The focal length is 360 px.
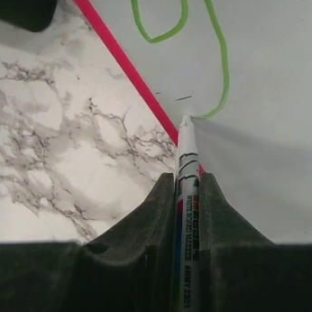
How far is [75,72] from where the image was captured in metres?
0.425

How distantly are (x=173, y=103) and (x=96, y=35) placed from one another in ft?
0.892

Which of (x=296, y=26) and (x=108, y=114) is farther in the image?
(x=108, y=114)

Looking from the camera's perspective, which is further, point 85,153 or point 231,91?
point 85,153

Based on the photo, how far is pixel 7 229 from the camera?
462 millimetres

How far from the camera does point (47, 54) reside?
1.481ft

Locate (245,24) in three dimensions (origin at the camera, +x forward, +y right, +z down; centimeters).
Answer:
(14.2, 3.7, -5.5)

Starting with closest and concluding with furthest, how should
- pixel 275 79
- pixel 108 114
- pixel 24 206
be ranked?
1. pixel 275 79
2. pixel 108 114
3. pixel 24 206

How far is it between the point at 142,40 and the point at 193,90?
0.111ft

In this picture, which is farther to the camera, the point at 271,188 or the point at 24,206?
the point at 24,206

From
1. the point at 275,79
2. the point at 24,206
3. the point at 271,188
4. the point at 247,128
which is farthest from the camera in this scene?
the point at 24,206

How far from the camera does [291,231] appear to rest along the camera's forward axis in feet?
0.734

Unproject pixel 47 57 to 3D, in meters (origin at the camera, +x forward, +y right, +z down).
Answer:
(0.451, -0.133, -0.122)

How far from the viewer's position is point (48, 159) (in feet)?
1.432

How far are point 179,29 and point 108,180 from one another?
259 millimetres

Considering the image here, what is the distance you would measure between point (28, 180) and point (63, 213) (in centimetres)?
6.8

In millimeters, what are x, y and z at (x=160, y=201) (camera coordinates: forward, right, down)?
(108, 2, 14)

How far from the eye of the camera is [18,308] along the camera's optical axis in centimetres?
3.3

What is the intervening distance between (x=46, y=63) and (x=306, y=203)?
1.186 ft

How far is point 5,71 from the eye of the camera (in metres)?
0.488

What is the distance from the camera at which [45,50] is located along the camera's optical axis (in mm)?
453

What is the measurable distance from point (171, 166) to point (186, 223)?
0.809 ft

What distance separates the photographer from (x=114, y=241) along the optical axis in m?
0.080
